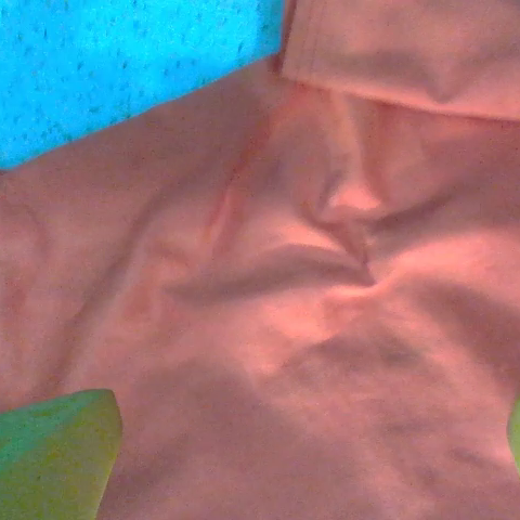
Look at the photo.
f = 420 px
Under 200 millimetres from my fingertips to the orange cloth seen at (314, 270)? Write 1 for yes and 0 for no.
1
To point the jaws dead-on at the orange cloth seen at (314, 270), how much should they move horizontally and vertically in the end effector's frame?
right 1 millimetre, then down 33 millimetres
